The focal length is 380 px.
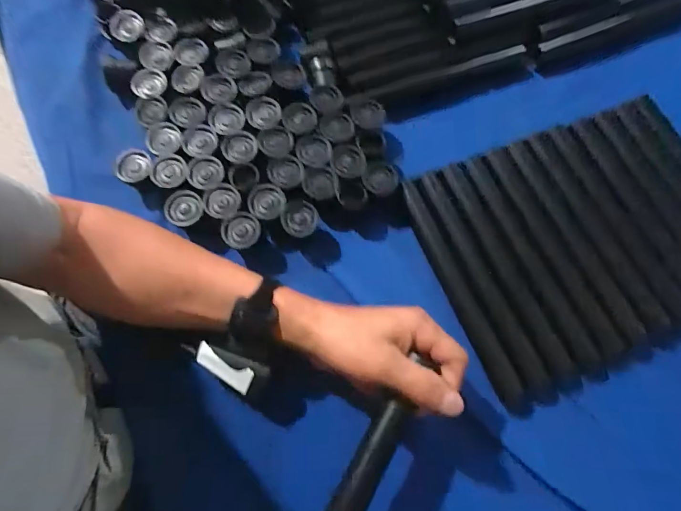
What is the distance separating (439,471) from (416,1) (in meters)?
0.51

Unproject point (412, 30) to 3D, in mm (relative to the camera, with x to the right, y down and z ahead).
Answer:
(86, -268, 456)

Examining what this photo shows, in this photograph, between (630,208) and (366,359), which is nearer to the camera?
(366,359)

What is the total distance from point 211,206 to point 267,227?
5.7cm

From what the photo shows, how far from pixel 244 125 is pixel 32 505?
36.3 cm

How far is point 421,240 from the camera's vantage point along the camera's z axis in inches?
15.17

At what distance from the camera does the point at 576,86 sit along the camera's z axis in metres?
0.46

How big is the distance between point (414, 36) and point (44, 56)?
18.45 inches

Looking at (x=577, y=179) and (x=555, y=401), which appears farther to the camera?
(x=577, y=179)

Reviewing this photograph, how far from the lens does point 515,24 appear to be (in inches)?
17.74

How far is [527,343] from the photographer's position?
0.36 metres

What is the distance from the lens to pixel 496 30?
448mm

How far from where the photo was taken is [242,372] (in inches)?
12.43

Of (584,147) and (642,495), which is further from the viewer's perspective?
(584,147)

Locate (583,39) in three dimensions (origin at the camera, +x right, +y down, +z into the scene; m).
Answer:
(0.289, -0.256, 0.455)

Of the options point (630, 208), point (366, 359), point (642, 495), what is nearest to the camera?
point (366, 359)

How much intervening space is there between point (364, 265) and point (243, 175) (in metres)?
0.15

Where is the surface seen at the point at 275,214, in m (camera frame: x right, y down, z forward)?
(-0.062, -0.040, 0.370)

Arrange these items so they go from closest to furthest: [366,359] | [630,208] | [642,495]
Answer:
[366,359] → [642,495] → [630,208]

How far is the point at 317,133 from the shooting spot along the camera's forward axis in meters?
0.40

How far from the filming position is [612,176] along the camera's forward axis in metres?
0.41

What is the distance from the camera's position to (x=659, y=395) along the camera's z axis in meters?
0.35

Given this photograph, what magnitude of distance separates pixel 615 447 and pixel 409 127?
1.194 ft
